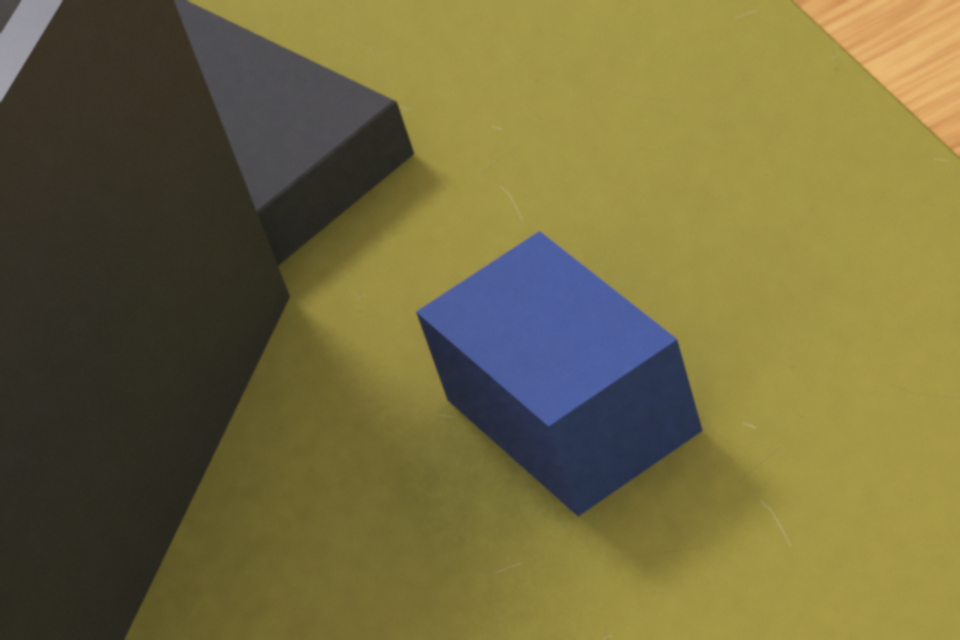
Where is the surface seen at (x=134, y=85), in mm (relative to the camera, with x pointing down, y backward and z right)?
(-71, -910, -104)

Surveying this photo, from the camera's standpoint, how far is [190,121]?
94.4cm

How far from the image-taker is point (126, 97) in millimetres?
906

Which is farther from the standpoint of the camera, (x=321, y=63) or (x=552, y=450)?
(x=321, y=63)

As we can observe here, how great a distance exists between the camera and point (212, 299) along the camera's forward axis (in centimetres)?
96.2

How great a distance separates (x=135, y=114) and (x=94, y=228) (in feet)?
0.137

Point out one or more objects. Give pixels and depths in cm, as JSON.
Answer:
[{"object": "block", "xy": [561, 372], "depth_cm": 89.7}]

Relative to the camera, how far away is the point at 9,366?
0.849 m

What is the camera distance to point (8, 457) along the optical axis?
851 mm

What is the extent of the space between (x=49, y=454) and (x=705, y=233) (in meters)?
0.239

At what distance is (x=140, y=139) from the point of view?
0.915m

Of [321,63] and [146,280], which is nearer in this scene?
[146,280]

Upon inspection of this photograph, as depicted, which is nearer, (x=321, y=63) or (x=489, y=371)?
(x=489, y=371)

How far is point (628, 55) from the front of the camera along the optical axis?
1.065m

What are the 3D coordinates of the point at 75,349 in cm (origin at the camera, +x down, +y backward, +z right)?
(0.9, -88.3, -11.8)

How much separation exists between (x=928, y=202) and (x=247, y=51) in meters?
0.258

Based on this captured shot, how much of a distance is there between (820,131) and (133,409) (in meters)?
0.255

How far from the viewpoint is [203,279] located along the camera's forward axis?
0.956 m
